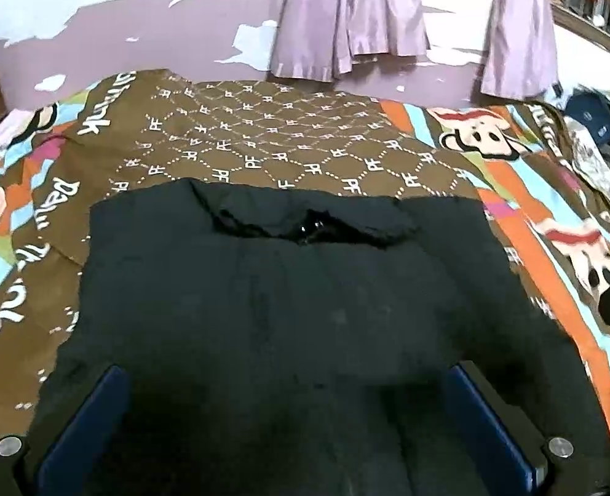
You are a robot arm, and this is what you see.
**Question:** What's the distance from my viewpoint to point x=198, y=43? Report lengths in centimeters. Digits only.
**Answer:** 99.7

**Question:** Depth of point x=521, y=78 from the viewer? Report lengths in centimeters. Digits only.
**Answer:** 108.9

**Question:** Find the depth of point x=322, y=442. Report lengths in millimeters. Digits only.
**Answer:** 255

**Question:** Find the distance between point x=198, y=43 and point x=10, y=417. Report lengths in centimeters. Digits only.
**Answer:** 110.0

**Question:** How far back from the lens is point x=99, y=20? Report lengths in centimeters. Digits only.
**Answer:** 86.9

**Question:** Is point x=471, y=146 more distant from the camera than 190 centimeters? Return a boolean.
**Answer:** false

